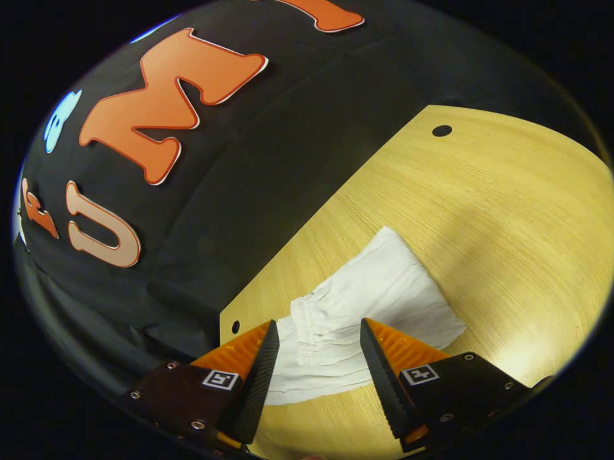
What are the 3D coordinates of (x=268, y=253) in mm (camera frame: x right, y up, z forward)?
(-110, -76, 580)

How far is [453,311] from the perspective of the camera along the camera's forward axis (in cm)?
19.1

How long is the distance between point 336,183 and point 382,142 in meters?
0.18

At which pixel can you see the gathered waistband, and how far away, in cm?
[306, 323], 33.8 cm

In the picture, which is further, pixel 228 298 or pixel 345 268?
pixel 228 298

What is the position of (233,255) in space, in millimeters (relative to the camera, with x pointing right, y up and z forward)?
(-205, -81, 542)

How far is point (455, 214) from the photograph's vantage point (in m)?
0.26

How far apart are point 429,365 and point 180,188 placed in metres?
0.48

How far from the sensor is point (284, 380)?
286mm

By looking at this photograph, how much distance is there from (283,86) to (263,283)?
1.853 feet

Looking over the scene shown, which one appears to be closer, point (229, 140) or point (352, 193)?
point (229, 140)

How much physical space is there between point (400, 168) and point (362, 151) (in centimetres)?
11.5

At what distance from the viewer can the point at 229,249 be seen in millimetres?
525

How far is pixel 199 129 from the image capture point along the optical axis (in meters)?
0.30

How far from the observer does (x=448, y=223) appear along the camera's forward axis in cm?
25.9

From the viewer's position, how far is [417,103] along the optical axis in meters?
0.39

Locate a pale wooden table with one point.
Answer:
(503, 191)

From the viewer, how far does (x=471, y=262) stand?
0.672ft
